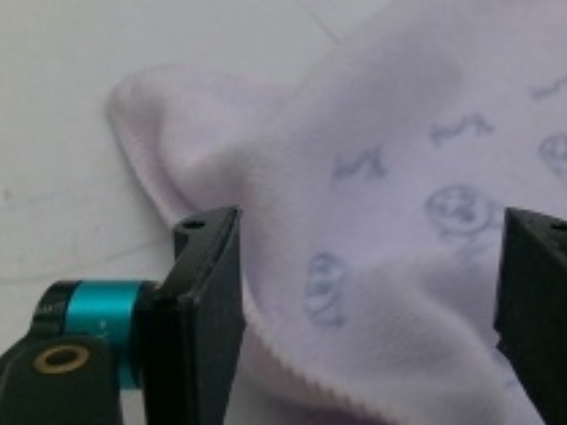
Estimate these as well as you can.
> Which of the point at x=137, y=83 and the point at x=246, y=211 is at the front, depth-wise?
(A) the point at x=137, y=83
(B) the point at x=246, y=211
B
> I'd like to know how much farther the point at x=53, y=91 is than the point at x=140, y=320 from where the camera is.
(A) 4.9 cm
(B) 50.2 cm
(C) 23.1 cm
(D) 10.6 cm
D
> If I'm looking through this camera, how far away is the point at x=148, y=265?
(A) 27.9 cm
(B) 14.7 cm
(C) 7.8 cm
B
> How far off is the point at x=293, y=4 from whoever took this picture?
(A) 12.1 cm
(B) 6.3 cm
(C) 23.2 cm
C
